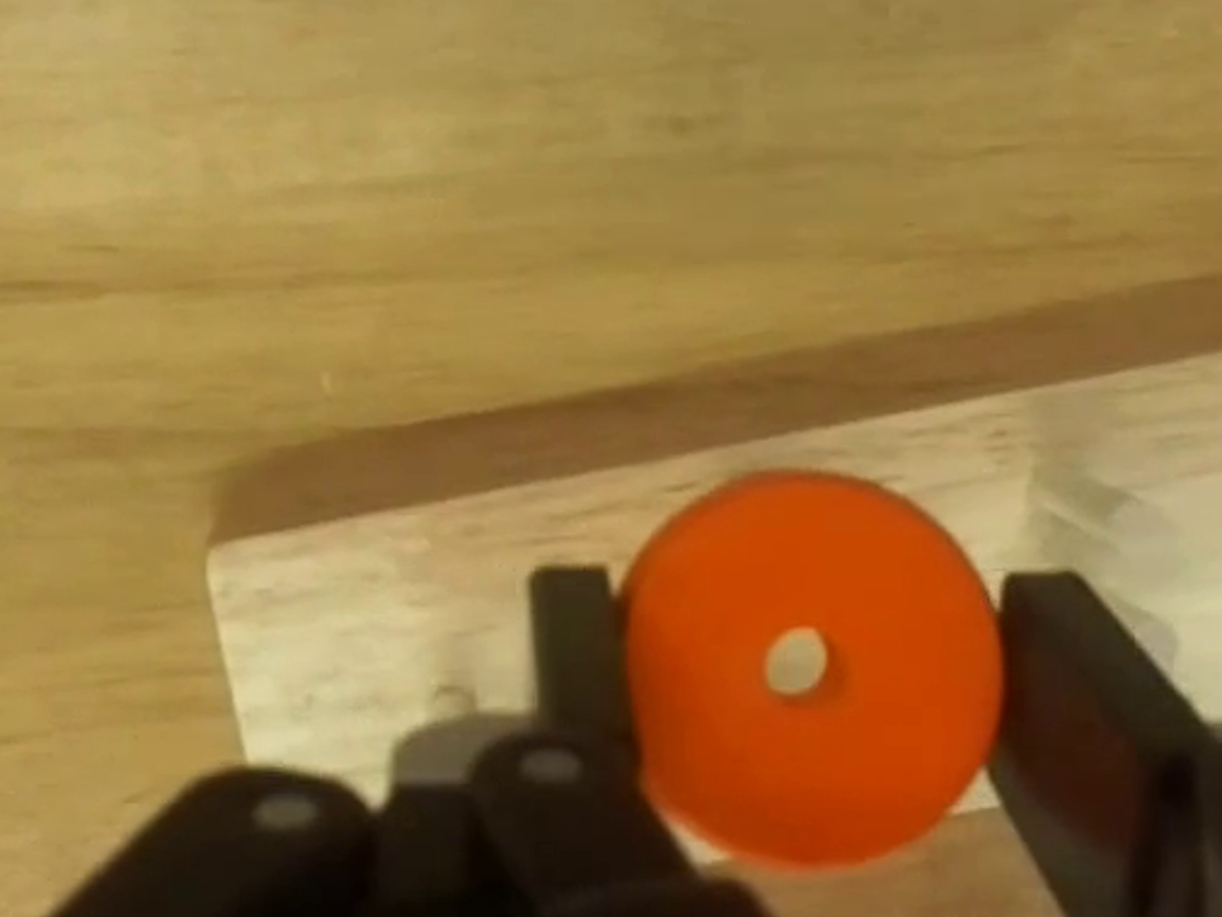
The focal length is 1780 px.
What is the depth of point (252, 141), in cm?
22.5
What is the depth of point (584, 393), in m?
0.231
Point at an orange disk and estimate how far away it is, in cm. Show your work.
Position in the image: (816, 748)
Opposite edges: (806, 474), (820, 864)
Apparent size = √((820 - 806)² + (864 - 474)²) = 390 px
True size ≈ 3.6 cm
Depth = focal length × true size / apparent size = 1780 × 3.6 / 390 = 16.4 cm
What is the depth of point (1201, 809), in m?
0.122
